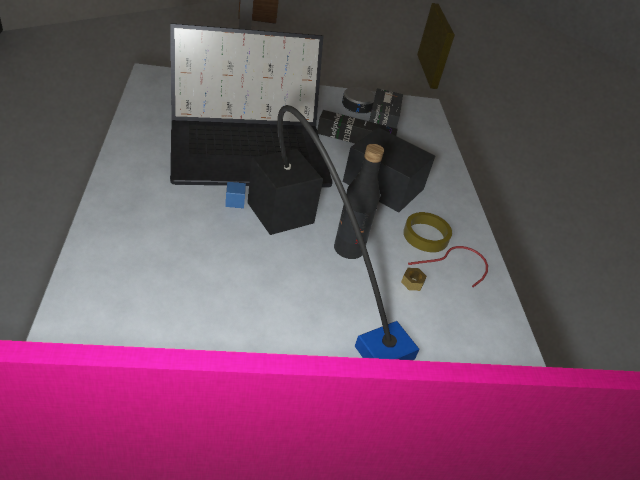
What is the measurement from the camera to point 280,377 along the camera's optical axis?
47.6cm

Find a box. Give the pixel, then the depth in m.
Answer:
(347, 127), 1.371 m

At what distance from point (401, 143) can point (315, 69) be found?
284 millimetres

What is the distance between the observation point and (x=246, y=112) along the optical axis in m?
1.355

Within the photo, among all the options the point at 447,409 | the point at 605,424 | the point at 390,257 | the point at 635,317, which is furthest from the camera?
the point at 635,317

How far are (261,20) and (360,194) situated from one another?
2804 millimetres

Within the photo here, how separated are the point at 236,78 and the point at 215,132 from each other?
13.3 centimetres

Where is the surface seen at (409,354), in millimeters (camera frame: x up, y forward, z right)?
(-182, 919, 142)

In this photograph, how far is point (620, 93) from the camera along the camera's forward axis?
11.623 feet

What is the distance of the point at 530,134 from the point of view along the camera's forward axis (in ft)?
9.797

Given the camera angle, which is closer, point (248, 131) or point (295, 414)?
point (295, 414)

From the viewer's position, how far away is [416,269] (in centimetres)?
107.6

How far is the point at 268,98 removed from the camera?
135.3 centimetres

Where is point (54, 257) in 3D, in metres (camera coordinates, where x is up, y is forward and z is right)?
(-0.057, 1.882, -0.864)

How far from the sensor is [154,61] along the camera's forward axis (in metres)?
2.930

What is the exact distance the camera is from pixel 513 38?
3.934 metres

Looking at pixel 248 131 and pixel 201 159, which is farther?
pixel 248 131

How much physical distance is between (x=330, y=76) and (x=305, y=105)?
1.822 metres
